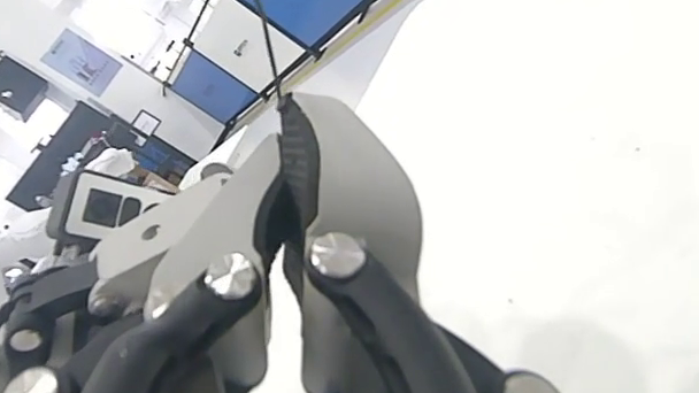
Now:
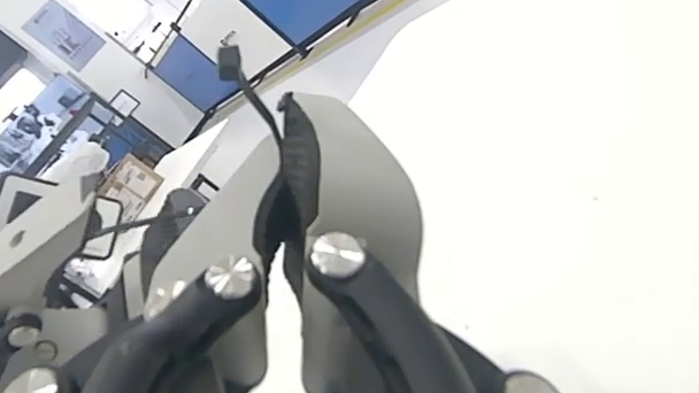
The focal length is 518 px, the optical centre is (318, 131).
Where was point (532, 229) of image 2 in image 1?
[569, 187]
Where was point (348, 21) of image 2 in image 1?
[359, 17]
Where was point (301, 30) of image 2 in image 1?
[313, 32]
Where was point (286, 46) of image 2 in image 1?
[300, 49]
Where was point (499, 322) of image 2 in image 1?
[544, 287]
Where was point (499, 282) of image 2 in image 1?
[539, 246]
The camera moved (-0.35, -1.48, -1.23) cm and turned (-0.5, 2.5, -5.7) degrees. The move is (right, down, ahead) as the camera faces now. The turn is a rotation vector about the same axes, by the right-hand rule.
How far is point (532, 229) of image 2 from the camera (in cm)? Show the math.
Match in image 1: (569, 187)
Lens distortion: small
Without the rotation = (569, 187) rotated by (0.5, -2.5, 5.7) degrees = (535, 204)
Shift in y = 204 - 229 = -25 px
Pixels from centre = 204 - 131 = 73 px
Depth = (focal length * move down - pixels from centre * move ahead) / shift = (518 * (-1.48) - 73 * (-1.23)) / (-25) = (-766.64 - (-89.79)) / (-25) = -676.85 / (-25) = 27.1 cm
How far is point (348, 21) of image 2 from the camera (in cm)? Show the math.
Match in image 1: (359, 17)
Lens distortion: small
Without the rotation = (359, 17) rotated by (0.5, -2.5, 5.7) degrees = (348, 16)
Shift in y = 16 - 21 = -5 px, too small to triangulate
Depth by eye ≈ 357.8 cm
